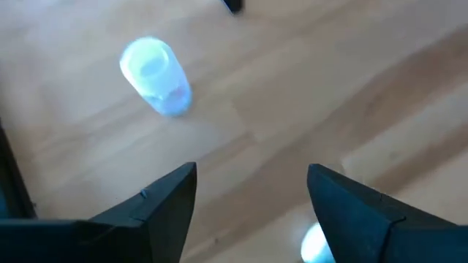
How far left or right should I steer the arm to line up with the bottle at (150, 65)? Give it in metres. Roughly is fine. Around 0.06 m to the left.
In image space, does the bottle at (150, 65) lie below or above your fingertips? The bottle at (150, 65) appears above the fingertips in the camera image.
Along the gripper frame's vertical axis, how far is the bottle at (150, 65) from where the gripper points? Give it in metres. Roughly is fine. It's 0.05 m up.
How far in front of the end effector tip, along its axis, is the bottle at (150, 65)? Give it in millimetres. Around 51 mm forward.
